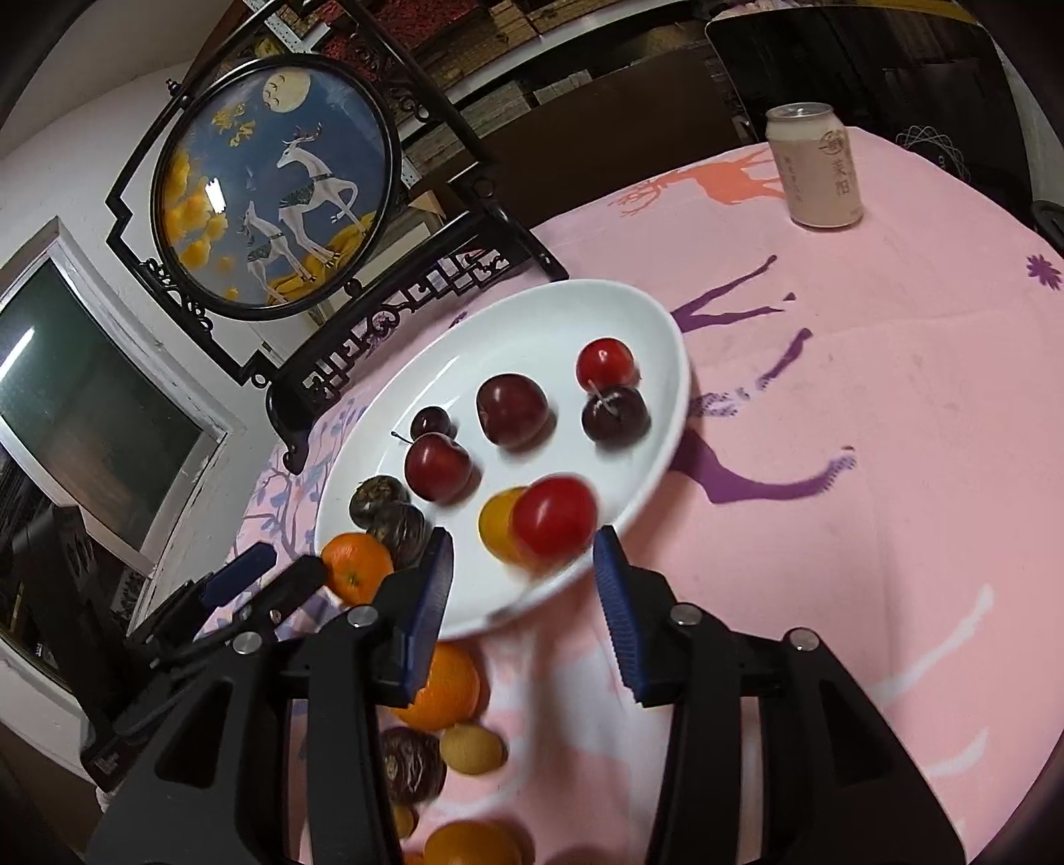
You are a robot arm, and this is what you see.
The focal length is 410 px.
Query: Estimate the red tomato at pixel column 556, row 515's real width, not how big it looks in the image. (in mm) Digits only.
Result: 32
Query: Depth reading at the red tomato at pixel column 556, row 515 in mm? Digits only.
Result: 141
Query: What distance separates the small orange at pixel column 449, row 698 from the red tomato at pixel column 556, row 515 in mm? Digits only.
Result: 87
